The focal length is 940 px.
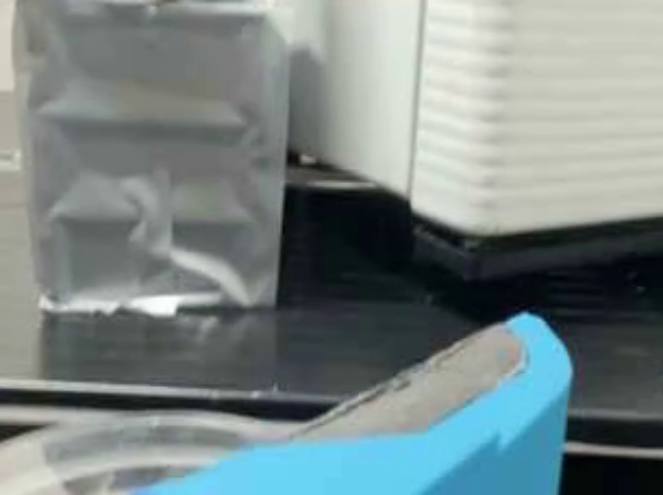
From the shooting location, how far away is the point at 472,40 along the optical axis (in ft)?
1.012

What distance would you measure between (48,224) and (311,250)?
118 millimetres

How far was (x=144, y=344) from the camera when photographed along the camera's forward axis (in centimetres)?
33.4

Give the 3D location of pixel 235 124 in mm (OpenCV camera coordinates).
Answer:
(-34, -44, 341)

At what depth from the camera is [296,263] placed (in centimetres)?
40.9

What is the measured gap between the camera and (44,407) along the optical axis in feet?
0.994

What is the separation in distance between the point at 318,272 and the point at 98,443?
0.191 meters

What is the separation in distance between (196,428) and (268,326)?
0.125 meters

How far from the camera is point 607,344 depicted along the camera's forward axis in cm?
33.4

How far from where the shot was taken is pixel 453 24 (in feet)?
1.036

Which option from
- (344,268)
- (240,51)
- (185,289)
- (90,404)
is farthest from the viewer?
(344,268)

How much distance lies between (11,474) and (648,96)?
0.244 metres

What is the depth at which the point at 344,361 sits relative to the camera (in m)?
0.322

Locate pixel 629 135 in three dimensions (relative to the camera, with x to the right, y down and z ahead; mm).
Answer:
(108, -41, 337)

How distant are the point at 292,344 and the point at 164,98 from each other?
98 mm

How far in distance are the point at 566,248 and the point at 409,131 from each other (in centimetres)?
7.3

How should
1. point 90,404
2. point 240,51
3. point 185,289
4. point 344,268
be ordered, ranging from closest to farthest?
point 90,404 < point 240,51 < point 185,289 < point 344,268

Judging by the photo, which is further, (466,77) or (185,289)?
(185,289)

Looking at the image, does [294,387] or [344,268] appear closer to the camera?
[294,387]

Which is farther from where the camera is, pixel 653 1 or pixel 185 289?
pixel 185 289

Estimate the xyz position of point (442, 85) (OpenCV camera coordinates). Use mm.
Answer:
(38, -56, 325)

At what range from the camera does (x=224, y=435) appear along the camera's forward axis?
22.4 centimetres

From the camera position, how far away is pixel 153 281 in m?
0.361
